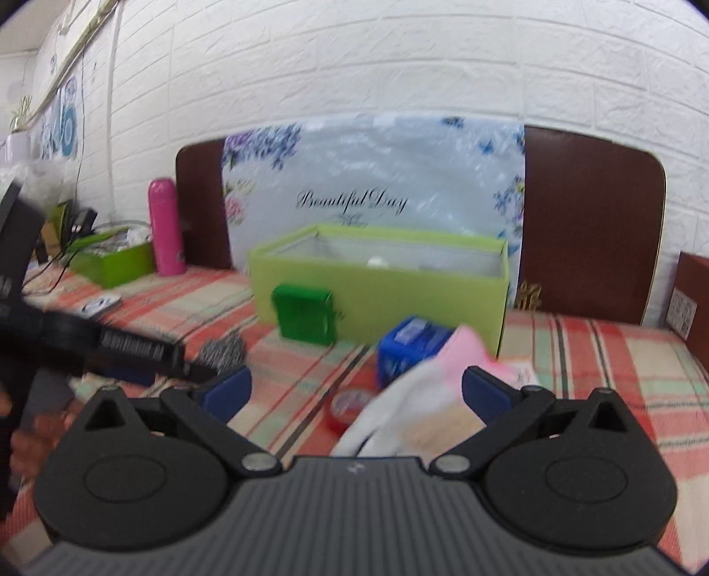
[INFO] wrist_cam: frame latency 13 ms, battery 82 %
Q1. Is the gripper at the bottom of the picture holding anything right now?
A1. No, its two fingers are open and it doesn't appear to be holding anything.

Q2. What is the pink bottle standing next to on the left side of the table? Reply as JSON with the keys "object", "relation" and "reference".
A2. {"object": "pink bottle", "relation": "next to", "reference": "green tray"}

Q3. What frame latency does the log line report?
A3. The log line reports a frame latency of 13 ms.

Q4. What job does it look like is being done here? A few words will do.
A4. Probably picking up tabletop items

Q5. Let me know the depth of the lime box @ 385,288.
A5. In camera coordinates, the lime box @ 385,288 has a depth of 11.9 inches.

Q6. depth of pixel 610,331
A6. Pixel 610,331 sits 12.4 inches from the camera.

